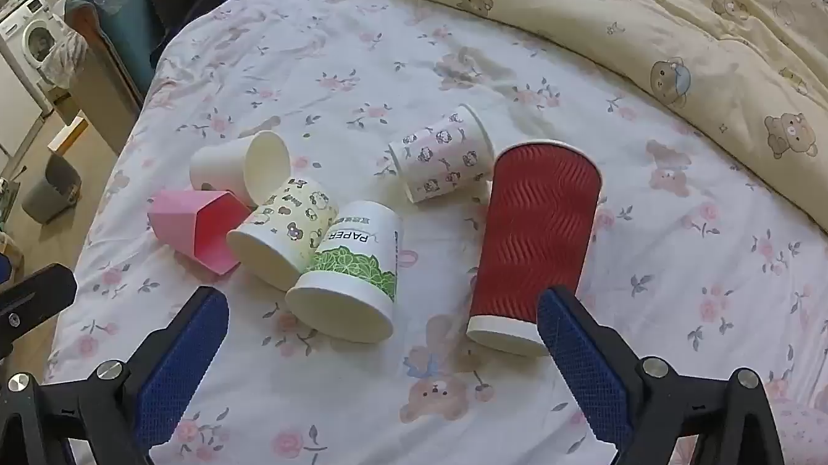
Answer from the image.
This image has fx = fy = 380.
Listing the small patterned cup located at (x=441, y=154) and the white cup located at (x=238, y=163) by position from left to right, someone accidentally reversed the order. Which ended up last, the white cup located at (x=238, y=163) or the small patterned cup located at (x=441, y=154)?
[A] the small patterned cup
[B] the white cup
[B]
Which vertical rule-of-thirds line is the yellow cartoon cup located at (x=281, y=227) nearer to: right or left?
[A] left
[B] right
[A]
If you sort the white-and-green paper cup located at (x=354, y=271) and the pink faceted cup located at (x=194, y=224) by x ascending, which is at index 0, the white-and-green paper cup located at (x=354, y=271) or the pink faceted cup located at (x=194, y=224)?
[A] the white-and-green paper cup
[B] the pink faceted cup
[B]
